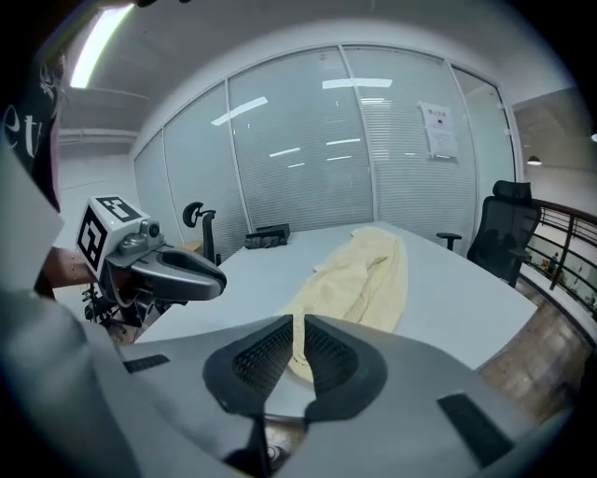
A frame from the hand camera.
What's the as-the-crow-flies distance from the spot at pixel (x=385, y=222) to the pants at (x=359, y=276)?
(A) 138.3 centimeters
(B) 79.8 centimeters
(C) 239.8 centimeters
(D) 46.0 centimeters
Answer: (B) 79.8 centimeters
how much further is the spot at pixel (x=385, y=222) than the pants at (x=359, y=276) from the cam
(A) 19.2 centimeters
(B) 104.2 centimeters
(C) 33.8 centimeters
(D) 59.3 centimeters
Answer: (D) 59.3 centimeters
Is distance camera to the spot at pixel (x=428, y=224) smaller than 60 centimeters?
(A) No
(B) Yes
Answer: (A) No
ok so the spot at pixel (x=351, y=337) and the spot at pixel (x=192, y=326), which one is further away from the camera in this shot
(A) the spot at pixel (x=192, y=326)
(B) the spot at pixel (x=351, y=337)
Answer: (A) the spot at pixel (x=192, y=326)
